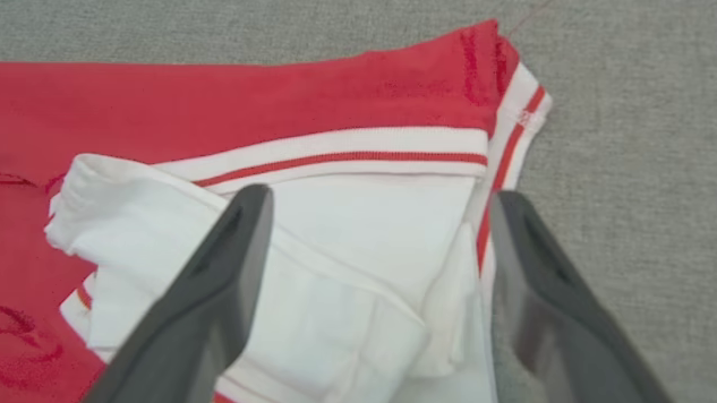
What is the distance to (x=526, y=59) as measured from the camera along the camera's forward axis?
0.660ft

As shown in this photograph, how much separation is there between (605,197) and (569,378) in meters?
0.122

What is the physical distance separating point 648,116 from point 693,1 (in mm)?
54

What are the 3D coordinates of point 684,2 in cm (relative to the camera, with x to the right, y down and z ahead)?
(12.3, -7.5, 19.8)

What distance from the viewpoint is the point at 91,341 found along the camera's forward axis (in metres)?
0.196

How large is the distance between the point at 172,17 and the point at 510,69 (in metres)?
0.152

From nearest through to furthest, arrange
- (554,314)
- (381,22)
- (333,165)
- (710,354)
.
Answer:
1. (554,314)
2. (710,354)
3. (333,165)
4. (381,22)

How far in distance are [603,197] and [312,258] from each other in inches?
3.84

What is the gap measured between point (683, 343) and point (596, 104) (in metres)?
0.083

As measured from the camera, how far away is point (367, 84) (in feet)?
0.670

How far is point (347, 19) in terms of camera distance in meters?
0.226

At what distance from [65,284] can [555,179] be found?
0.180 m

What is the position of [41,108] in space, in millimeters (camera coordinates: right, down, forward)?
(-134, -40, 237)

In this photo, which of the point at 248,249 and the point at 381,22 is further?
the point at 381,22

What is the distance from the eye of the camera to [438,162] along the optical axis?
0.185 meters

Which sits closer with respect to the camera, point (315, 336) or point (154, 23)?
point (315, 336)

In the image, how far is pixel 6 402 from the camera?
0.202 metres

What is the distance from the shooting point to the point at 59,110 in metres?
0.234

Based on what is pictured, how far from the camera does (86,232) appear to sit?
0.652 ft

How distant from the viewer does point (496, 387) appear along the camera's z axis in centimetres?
16.9

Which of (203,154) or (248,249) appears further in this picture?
(203,154)

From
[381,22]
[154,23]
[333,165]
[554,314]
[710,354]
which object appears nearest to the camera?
[554,314]

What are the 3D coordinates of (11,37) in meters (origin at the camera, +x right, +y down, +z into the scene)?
(-0.166, -0.079, 0.267)
